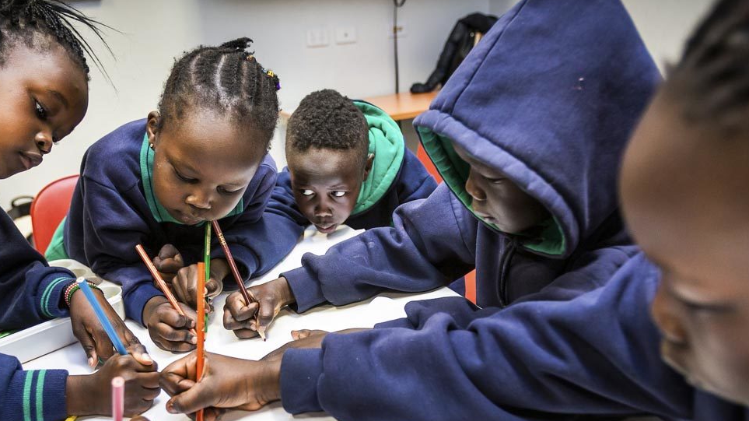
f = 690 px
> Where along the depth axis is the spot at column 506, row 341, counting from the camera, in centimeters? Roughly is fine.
57 centimeters.
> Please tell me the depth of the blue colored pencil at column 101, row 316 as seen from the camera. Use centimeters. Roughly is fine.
67 centimeters.
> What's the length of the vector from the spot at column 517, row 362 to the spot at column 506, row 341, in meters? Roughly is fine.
0.02 meters.
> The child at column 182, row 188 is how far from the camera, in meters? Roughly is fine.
0.85 meters.
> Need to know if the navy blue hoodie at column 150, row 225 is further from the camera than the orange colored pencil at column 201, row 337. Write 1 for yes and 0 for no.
1
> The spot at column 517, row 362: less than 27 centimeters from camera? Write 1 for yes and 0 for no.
0
